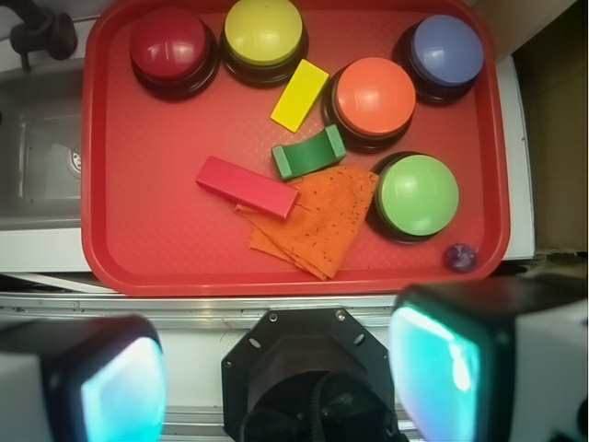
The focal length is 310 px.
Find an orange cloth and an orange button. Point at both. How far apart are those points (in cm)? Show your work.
Orange cloth: pixel (317, 226), depth: about 27.0 cm
Orange button: pixel (373, 97), depth: about 25.6 cm
Offset in the image plane: about 12.0 cm
Depth offset = 27.0 - 25.6 = 1.4 cm
Distance = sqrt(offset in the image plane^2 + depth offset^2) = sqrt(12.0^2 + 1.4^2) = 12.1 cm
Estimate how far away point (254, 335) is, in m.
0.266
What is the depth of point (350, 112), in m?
0.258
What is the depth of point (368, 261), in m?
0.286
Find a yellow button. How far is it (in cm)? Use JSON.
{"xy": [264, 31], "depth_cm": 25.6}
